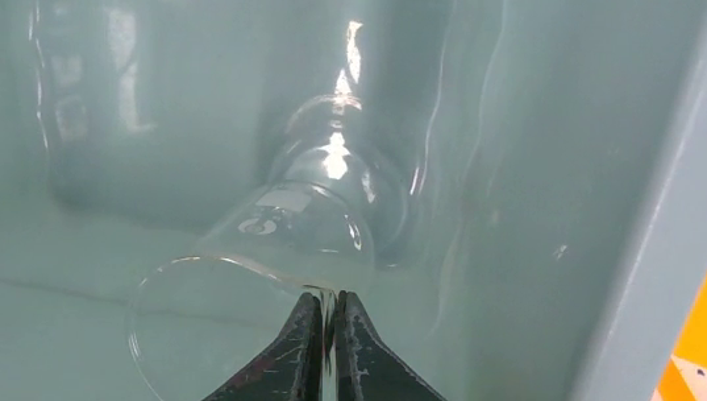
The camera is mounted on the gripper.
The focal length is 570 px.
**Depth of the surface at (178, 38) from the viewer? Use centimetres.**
about 21.1 centimetres

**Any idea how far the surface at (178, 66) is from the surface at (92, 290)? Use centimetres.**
about 9.3 centimetres

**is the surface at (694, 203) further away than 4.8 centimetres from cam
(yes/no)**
yes

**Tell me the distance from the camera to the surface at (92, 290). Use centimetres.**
about 22.0 centimetres

